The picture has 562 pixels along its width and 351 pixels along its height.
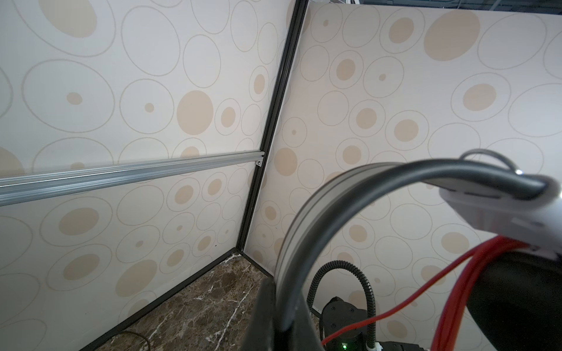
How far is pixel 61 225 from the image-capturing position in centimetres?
36.1

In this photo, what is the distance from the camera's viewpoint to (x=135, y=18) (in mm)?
333

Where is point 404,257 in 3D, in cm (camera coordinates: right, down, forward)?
(37.8, 23.6, 61.2)

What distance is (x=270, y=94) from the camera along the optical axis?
0.71m

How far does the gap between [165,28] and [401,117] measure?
60.1 cm

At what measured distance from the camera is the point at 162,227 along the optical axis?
55.4 centimetres

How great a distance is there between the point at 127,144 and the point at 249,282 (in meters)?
0.60

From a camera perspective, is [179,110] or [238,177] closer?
[179,110]

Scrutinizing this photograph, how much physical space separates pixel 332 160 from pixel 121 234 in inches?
24.39

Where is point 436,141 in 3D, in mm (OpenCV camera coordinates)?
(413, -85, 532)

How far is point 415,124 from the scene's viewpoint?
0.55 meters

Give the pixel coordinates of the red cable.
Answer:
(457, 289)

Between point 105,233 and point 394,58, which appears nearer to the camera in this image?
point 105,233

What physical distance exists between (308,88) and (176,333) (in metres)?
0.81

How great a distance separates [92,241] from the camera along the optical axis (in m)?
0.42

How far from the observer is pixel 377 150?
0.61m

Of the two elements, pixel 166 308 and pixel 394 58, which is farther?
pixel 166 308

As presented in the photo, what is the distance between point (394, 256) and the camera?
625 millimetres
